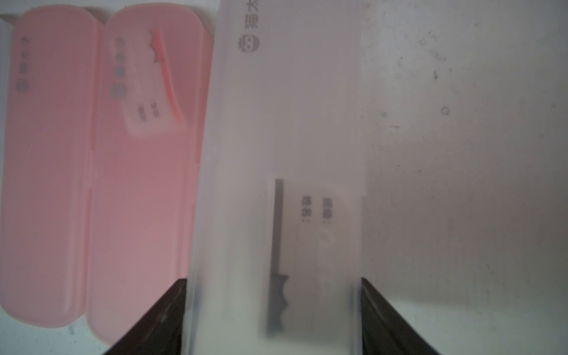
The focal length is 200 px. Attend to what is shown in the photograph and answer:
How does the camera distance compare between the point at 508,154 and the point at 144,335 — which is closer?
the point at 144,335

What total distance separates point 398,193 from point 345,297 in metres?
0.08

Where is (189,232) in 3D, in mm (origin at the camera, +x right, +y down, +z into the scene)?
(-58, 35, 137)

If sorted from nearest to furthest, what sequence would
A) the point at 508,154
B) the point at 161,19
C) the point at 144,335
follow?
the point at 144,335 < the point at 508,154 < the point at 161,19

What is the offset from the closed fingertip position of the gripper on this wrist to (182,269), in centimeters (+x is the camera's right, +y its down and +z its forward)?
(-6.3, 0.8, 4.0)

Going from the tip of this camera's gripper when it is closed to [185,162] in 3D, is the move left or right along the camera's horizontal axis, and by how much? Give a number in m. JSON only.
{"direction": "left", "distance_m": 0.061}

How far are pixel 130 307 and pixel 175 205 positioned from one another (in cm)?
7.8

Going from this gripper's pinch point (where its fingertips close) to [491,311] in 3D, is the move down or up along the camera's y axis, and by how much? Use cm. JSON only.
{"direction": "down", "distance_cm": 2.2}

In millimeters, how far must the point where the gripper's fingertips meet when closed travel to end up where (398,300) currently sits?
83

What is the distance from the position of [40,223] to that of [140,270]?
3.16 inches

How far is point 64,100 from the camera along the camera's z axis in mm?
139

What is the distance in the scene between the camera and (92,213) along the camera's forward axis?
0.14 metres

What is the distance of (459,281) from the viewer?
0.12 metres

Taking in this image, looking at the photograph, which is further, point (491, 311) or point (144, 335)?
point (491, 311)

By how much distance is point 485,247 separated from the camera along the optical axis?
4.56 inches

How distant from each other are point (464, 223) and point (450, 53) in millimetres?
95

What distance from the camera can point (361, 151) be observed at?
0.13 m

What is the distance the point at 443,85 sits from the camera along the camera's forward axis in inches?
4.72

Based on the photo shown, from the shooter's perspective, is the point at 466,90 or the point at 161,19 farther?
the point at 161,19

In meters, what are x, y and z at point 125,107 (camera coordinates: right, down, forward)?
(-0.104, -0.046, 0.139)

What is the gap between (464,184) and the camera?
118 millimetres

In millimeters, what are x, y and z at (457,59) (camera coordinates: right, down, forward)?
(110, -66, 119)

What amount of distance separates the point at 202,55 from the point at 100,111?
8.3cm

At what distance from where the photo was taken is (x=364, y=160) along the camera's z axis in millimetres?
125

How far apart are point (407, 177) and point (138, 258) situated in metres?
0.18

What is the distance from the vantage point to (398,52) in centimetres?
12.4

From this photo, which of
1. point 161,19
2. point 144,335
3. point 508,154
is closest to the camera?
point 144,335
